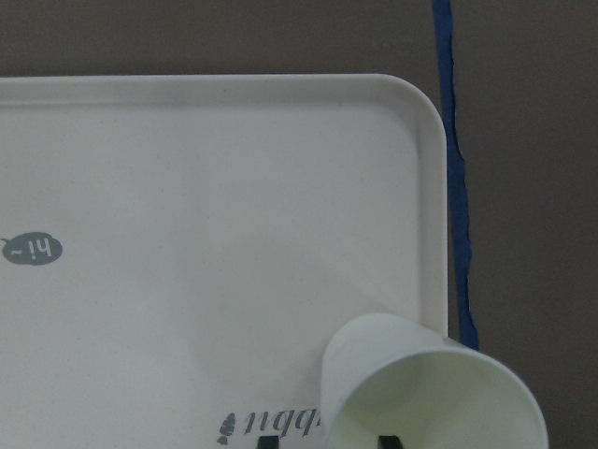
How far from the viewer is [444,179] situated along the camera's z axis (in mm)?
217

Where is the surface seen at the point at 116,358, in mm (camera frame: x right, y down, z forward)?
(-92, 66, 219)

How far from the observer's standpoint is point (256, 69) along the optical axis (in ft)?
0.71

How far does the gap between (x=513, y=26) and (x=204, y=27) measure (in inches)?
6.22

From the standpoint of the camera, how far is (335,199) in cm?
22.1

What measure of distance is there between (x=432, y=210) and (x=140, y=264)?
149mm

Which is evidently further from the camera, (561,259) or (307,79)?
(561,259)

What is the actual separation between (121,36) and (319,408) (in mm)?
211

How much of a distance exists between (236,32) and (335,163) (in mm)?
81

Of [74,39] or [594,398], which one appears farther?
[594,398]

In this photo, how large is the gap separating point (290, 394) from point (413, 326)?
7.2cm

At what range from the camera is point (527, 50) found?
0.739ft

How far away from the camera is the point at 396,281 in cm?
22.6

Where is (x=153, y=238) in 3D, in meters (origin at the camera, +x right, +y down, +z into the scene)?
(-0.073, 0.006, 0.216)

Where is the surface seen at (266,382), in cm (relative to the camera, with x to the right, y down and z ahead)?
(-1.7, 8.0, 22.5)

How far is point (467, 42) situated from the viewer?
0.22 m

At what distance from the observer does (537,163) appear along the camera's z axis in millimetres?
229

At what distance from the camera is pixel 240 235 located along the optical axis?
0.22m

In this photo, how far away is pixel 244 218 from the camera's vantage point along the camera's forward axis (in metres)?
0.22

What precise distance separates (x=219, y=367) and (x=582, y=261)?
7.92 inches
